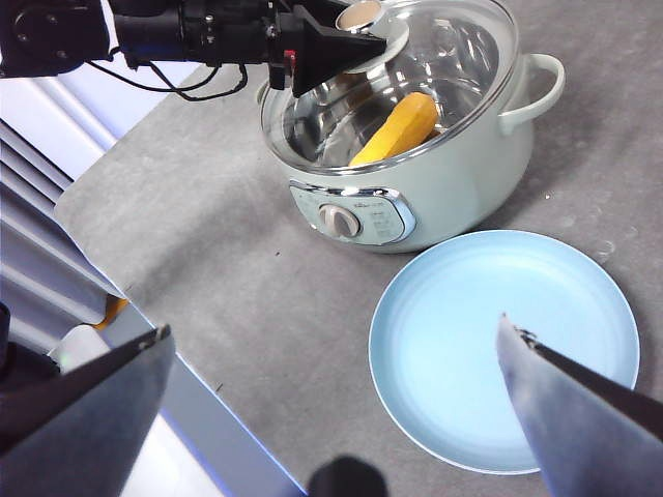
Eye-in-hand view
The sideways correction needed to align the end effector with the steamer near 456,167 is 9.4 cm right.
For alignment with the corn near 399,126, the direction of travel is right.
The plate near 497,343 lies roughly 4.5 cm from the fingertips.
Measured in the wrist cam image, the corn near 399,126's vertical distance from the end effector's aim line is 1.7 cm up.
Looking down the gripper's axis, the fingertips are behind the steamer near 456,167 by 25.5 cm.
Measured along the approach axis, the fingertips are short of the corn near 399,126 by 35.3 cm.
